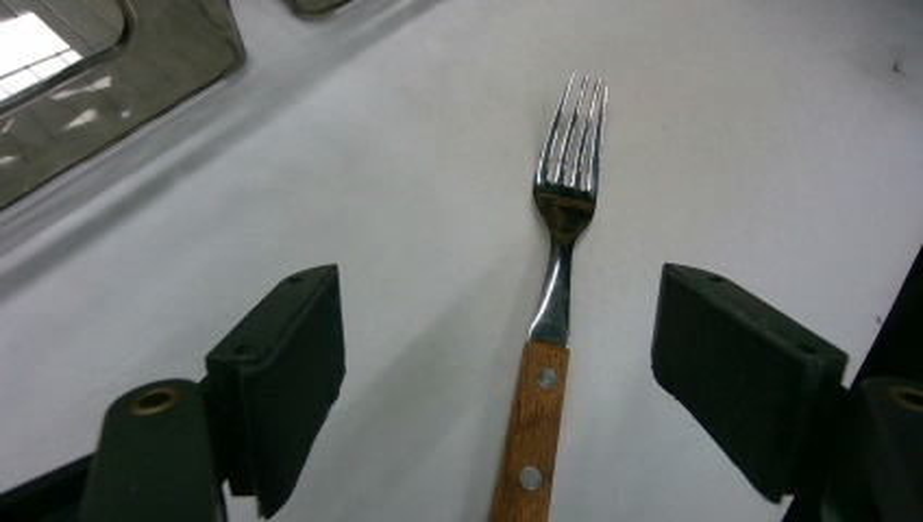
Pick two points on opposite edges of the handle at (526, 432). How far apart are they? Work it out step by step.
True span ≈ 1.4 cm
Opposite edges: (507, 429), (556, 439)
Span in pixels = √((556 - 507)² + (439 - 429)²) = 50 px
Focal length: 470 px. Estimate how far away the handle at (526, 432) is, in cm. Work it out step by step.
Depth = focal length × true span / span in pixels = 470 × 1.4 / 50 = 13.2 cm
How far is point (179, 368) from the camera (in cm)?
13.3
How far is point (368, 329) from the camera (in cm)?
14.5
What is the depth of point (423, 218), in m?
0.163
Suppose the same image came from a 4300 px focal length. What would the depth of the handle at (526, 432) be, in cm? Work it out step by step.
Depth = focal length × true span / span in pixels = 4300 × 1.4 / 50 = 120.4 cm
